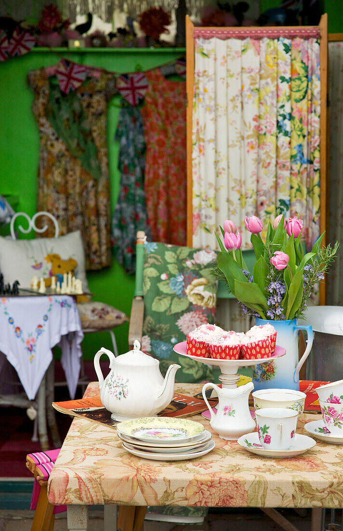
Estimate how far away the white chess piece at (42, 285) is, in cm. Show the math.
Edges: (42, 277), (40, 293)
Real size ≈ 8.5 cm
Size in the image = sqrt((42 - 40)^2 + (293 - 277)^2) = 16 px
Focal length ≈ 540 px
Distance = focal length * real size / size in the image = 540 * 8.5 / 16 = 286.9 cm
